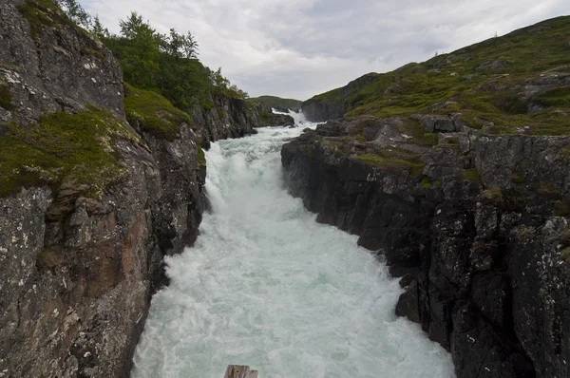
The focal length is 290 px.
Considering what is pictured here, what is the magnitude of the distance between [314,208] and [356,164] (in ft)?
23.9

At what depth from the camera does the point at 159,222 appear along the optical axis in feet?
66.6

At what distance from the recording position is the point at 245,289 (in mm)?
20031

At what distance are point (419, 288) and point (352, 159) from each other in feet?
43.8

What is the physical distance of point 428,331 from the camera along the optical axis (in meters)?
16.0

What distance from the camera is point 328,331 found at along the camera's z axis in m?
16.5

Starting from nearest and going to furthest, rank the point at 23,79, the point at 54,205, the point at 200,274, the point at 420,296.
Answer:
the point at 54,205 < the point at 23,79 < the point at 420,296 < the point at 200,274

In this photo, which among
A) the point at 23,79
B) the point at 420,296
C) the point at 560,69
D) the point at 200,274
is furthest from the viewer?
the point at 560,69

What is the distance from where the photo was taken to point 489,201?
15.2 m

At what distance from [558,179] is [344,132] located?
24581 mm

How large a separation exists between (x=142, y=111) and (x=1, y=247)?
16985 mm

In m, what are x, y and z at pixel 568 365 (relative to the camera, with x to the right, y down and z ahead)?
(8.99, 5.59, 9.32)

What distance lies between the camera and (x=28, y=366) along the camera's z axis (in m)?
9.41

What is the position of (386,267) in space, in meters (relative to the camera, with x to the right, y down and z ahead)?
(7.30, 5.65, 21.20)

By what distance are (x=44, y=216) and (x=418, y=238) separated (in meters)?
20.2

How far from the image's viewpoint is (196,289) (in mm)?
19703

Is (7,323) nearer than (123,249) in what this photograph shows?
Yes

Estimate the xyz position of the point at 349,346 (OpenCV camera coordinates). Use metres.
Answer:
(3.40, 8.35, 15.61)

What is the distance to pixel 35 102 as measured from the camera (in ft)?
43.9

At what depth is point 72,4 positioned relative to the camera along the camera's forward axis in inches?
1671

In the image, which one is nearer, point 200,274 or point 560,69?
point 200,274

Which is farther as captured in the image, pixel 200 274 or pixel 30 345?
pixel 200 274

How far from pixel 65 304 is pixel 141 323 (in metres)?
5.32
